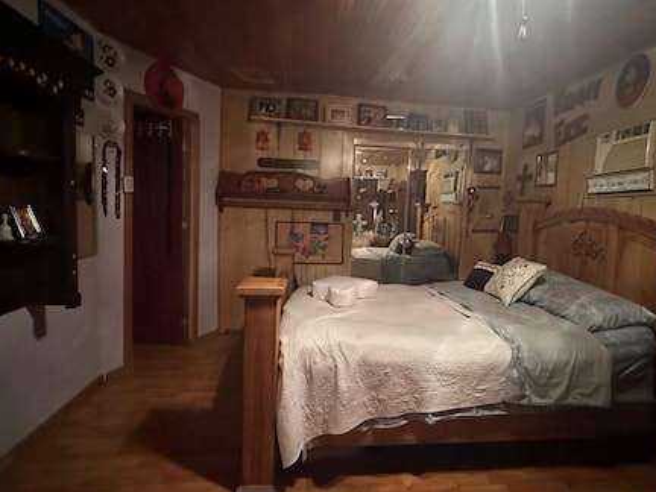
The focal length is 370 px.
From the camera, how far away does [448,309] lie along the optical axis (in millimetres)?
2262

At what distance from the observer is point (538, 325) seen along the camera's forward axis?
1863 mm

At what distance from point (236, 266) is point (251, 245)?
10.1 inches

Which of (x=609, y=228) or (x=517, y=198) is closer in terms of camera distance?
(x=609, y=228)

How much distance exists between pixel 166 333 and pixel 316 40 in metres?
2.69

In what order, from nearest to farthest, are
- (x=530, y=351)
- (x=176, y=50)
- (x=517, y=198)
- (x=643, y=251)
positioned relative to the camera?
(x=530, y=351) → (x=643, y=251) → (x=176, y=50) → (x=517, y=198)

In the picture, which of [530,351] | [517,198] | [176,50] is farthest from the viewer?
[517,198]

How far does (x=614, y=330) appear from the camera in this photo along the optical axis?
1.80m

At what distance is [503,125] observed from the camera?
142 inches

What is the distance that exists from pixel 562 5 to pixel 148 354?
12.0 ft

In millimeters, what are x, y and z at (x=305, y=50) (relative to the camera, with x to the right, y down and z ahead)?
(-140, -1336, 2510)

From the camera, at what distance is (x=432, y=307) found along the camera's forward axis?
229cm

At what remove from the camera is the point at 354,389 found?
1.63m

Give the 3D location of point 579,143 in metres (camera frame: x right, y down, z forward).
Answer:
(1.91, -0.78, 2.65)

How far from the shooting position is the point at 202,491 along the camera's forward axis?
167cm

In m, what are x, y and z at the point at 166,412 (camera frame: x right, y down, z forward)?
(-0.96, 1.00, 2.30)

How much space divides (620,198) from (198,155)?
10.6 feet

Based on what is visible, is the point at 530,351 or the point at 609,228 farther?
the point at 609,228

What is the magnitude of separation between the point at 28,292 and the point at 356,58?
2.35 m

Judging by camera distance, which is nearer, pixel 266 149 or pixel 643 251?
pixel 643 251

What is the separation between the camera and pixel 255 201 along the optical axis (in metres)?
3.55

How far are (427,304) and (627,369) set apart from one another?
1.07 meters

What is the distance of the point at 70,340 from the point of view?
229 centimetres
